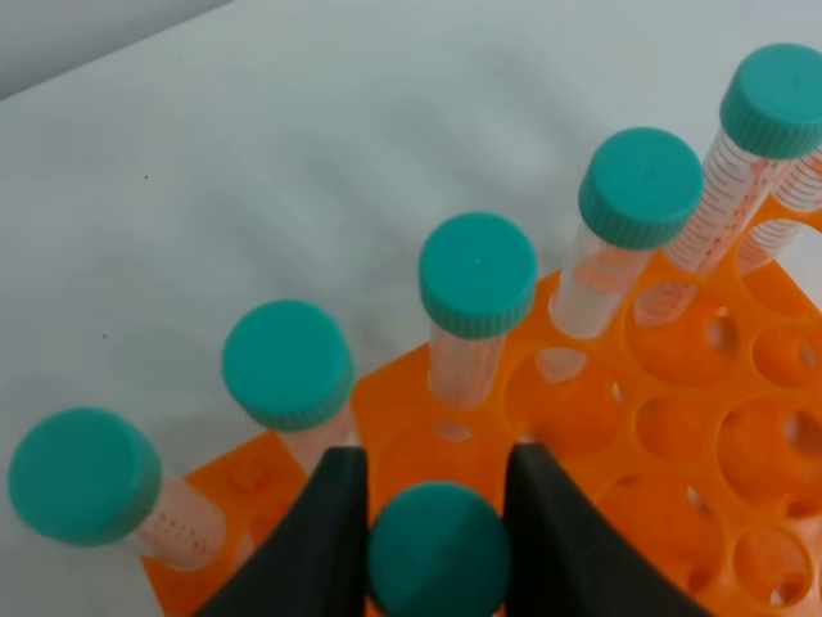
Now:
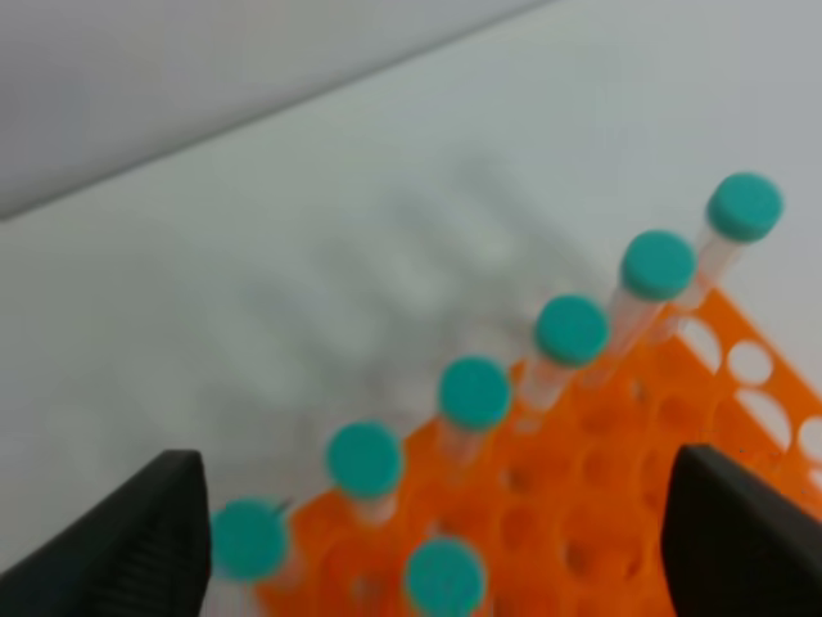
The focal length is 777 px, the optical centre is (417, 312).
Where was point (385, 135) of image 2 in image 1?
[380, 26]
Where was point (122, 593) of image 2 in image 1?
on the gripper
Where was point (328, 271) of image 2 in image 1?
[308, 190]
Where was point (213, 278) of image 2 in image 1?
[163, 202]
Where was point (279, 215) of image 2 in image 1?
[247, 124]
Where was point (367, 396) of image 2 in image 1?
[361, 342]
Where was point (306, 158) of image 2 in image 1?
[280, 57]
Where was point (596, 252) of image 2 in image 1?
hidden
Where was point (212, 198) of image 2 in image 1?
[163, 108]
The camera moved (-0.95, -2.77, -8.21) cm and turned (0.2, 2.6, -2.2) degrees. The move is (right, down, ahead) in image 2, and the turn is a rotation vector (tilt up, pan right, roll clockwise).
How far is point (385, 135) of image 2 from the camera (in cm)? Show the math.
In image 1: (380, 26)
Lens distortion: small
With the camera's turn undone = (380, 26) rotated by (-0.2, -2.6, 2.2) degrees = (356, 26)
Parallax in y = 26 - 135 = -109 px
Pixels from centre = 26 - 312 = -286 px
Depth = (focal length · move down - pixels from centre · move ahead) / parallax = (777 · (-2.77) - (-286) · (-8.21)) / (-109) = (-2152.29 - 2348.06) / (-109) = -4500.35 / (-109) = 41.3 cm
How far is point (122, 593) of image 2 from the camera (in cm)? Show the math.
In image 1: it moves with the camera, so can't triangulate
Depth ≈ 8.3 cm
